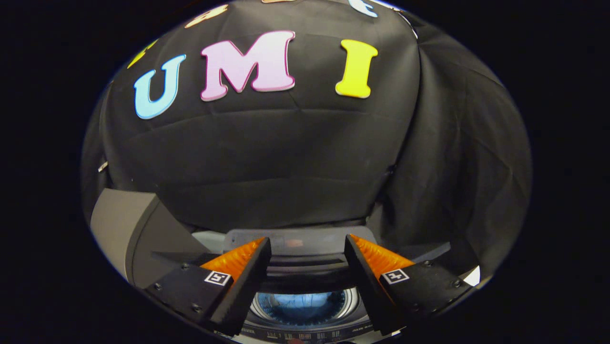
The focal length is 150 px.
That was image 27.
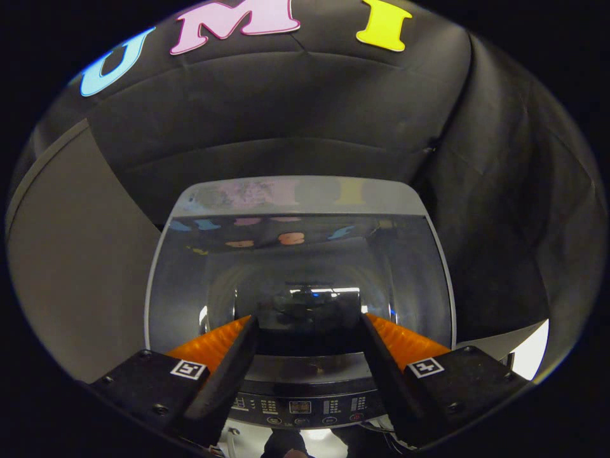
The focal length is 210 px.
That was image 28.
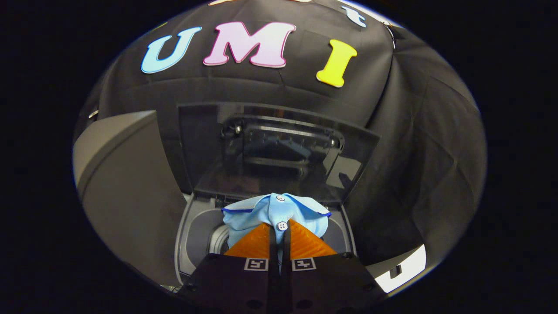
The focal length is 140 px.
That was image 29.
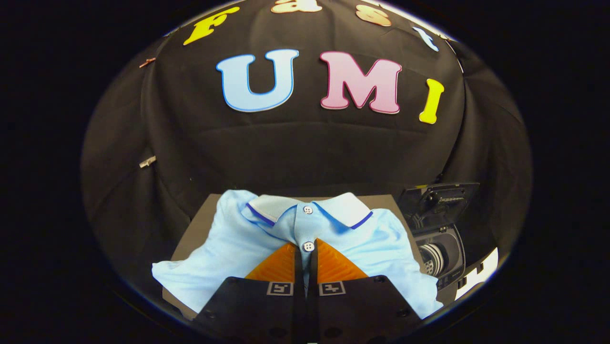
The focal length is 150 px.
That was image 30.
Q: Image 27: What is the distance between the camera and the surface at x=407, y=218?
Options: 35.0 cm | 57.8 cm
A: 57.8 cm
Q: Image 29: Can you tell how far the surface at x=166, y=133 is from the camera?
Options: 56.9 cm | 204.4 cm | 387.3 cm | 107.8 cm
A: 56.9 cm
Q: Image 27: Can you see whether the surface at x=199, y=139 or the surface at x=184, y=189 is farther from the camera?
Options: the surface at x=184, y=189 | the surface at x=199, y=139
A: the surface at x=184, y=189
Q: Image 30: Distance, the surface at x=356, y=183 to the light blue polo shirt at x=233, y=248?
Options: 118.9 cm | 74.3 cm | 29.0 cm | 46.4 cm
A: 74.3 cm
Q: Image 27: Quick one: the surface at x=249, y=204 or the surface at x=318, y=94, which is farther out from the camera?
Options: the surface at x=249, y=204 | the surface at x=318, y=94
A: the surface at x=249, y=204
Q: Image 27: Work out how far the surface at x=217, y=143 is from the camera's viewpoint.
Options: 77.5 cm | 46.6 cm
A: 46.6 cm
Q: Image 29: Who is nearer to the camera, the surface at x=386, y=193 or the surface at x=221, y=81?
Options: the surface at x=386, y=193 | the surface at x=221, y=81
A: the surface at x=221, y=81
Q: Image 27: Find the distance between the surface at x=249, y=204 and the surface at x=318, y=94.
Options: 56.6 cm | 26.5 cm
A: 56.6 cm
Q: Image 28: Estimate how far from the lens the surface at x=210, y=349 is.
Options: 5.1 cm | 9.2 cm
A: 9.2 cm
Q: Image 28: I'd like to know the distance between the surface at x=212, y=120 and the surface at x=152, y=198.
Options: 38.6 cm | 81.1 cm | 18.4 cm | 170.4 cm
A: 38.6 cm
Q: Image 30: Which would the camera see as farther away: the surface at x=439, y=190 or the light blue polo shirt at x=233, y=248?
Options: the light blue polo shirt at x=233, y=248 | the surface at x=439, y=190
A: the surface at x=439, y=190
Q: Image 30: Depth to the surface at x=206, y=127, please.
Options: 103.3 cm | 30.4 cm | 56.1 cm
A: 56.1 cm
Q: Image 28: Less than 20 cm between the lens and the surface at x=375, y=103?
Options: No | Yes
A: No
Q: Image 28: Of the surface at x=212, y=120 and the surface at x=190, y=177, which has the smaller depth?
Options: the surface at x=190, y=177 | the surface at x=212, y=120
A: the surface at x=212, y=120
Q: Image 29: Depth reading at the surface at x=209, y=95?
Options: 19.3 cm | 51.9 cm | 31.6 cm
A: 51.9 cm
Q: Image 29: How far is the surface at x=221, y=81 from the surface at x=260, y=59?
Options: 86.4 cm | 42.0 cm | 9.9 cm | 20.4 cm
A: 20.4 cm
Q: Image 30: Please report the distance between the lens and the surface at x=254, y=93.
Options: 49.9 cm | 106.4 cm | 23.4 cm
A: 49.9 cm
